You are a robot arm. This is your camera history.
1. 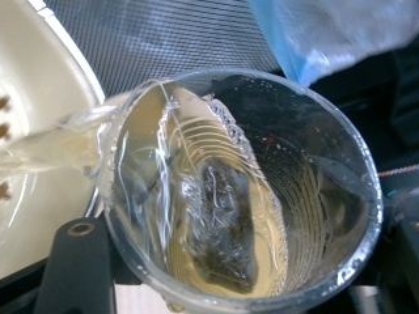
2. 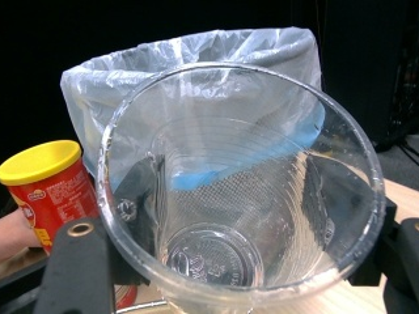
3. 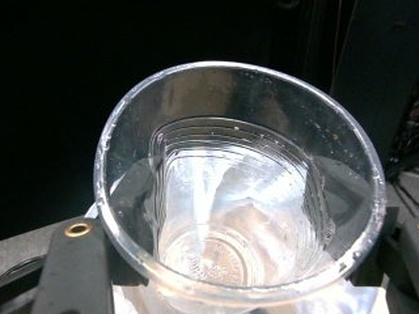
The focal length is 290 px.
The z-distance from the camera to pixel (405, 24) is 122.9 centimeters.
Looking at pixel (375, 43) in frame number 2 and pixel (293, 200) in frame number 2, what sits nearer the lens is pixel (293, 200) in frame number 2.
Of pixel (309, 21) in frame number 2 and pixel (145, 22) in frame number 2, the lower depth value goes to pixel (145, 22) in frame number 2.
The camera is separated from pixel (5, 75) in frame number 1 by 11.0 centimeters.
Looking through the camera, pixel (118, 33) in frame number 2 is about 106.4 centimeters away.
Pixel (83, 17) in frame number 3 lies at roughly 99.0 centimeters from the camera.
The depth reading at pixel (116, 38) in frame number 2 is 106.6 centimeters.
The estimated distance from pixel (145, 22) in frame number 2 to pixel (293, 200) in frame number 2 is 117.8 centimeters.
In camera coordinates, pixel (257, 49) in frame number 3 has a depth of 141.7 centimeters.
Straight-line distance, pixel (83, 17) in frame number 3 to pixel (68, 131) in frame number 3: 43.6 centimeters.
